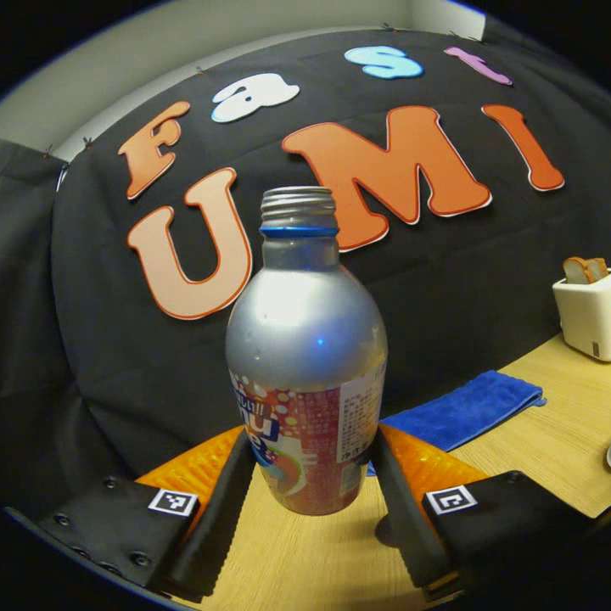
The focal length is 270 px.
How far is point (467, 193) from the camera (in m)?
0.490
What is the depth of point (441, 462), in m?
0.088
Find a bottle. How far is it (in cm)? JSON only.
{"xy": [305, 342], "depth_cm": 8.4}
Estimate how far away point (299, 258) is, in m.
0.091
